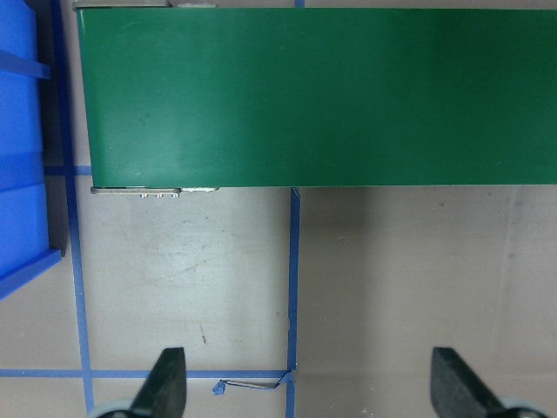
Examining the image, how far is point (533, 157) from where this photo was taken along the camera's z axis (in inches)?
14.26

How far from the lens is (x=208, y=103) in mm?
349

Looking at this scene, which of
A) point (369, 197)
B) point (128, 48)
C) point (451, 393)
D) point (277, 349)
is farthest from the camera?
point (277, 349)

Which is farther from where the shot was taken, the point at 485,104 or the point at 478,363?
the point at 478,363

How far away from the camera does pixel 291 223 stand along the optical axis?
443 mm

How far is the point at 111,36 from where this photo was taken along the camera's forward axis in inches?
13.22

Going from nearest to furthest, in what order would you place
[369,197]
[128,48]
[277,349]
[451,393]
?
[451,393]
[128,48]
[369,197]
[277,349]

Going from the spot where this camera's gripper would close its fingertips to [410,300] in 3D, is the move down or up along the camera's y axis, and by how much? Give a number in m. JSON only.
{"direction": "down", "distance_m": 0.046}

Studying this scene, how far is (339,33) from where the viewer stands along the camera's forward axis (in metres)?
0.340

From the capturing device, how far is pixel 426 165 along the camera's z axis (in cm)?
36.2

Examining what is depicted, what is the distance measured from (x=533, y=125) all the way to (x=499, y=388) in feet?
1.060

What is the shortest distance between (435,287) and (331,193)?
0.164 meters

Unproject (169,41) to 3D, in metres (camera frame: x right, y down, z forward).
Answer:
(-0.093, -0.142, 0.338)

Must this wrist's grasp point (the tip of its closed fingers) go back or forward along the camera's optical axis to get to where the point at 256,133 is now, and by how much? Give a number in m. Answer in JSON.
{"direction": "forward", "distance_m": 0.195}

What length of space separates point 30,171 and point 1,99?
0.247 ft

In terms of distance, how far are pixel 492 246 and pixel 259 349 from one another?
290 mm

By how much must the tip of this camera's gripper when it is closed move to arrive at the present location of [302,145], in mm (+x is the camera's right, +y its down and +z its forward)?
(7, -115, 197)

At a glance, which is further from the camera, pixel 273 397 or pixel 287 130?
pixel 273 397

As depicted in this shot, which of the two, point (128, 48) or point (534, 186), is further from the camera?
point (534, 186)

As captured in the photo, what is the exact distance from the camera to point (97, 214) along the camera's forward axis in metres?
0.436

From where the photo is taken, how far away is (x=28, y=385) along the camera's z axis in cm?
47.4

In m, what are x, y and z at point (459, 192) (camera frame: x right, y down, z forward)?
(0.195, -0.019, 0.440)

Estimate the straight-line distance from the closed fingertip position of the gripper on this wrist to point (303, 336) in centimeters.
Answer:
32.2

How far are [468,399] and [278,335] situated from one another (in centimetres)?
36.8

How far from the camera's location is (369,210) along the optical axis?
44.2 centimetres

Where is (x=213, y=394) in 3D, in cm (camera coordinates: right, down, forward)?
(-8.0, 21.9, 48.1)

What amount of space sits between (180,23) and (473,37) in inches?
9.73
